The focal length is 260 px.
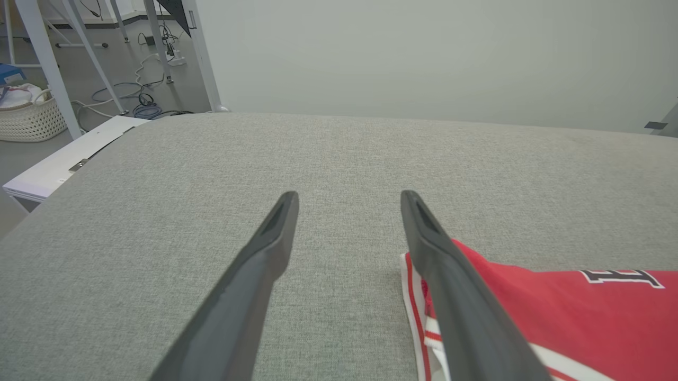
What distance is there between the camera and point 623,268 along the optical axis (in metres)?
0.208

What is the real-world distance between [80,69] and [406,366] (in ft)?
7.665

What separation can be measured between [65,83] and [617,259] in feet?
7.303

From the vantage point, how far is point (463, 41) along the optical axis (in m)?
0.533

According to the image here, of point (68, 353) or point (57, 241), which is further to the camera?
point (57, 241)

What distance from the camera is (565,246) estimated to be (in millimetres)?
222

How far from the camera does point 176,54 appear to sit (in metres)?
1.603

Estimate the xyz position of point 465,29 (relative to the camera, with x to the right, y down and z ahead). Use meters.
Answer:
(0.261, -0.311, 0.517)

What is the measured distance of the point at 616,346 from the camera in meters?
0.155

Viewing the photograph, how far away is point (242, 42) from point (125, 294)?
540 mm

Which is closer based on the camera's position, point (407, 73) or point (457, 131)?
point (457, 131)

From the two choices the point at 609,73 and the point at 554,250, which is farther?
the point at 609,73

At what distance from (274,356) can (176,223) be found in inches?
5.78

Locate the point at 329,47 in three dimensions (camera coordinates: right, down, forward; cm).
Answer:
(-1.9, -29.0, 55.5)

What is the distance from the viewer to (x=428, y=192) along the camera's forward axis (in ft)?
0.875

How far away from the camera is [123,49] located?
5.893 feet

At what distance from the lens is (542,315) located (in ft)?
0.528
